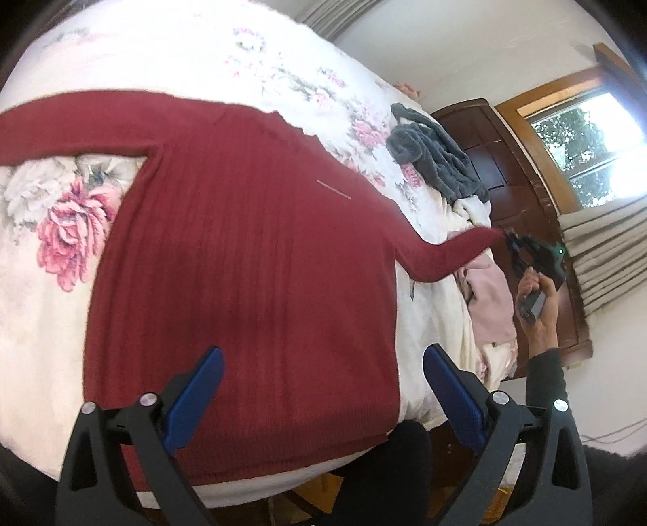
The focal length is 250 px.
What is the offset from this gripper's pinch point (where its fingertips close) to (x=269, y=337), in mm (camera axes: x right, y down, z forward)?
(-64, 39, 157)

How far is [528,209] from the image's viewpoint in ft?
3.132

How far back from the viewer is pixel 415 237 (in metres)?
0.622

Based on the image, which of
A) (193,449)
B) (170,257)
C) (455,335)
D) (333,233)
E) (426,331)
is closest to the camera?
(193,449)

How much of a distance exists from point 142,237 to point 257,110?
1.145 feet

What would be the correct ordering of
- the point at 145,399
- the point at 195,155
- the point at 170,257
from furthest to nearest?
the point at 195,155 > the point at 170,257 > the point at 145,399

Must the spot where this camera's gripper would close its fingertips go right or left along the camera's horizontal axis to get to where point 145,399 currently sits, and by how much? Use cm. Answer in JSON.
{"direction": "left", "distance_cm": 6.5}

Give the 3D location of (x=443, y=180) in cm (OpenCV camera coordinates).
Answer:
(48.4, -38.2, 86.4)

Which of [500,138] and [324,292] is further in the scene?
[500,138]

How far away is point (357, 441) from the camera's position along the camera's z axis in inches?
12.74

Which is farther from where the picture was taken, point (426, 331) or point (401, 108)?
point (401, 108)

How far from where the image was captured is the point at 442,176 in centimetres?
85.7

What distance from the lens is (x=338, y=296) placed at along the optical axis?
38.4 cm

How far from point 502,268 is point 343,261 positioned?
101.7 centimetres

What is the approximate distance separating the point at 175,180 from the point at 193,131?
0.348 feet

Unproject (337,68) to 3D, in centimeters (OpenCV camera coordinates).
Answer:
(6.1, -88.7, 78.9)

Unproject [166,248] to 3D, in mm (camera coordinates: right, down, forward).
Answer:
(-170, -29, 231)

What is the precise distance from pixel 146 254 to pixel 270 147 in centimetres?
29.0

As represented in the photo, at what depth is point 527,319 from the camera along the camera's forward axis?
1.103ft

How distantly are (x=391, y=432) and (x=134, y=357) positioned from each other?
0.456 meters

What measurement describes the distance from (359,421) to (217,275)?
11.57 inches

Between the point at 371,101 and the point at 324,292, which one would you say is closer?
the point at 324,292

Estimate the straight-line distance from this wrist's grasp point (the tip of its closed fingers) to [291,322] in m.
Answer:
0.191

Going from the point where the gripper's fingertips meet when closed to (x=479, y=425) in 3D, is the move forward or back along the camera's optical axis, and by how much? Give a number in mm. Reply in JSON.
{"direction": "back", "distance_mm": 68}

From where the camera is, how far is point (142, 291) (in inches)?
7.94

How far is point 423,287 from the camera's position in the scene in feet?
1.948

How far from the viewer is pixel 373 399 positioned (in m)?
0.366
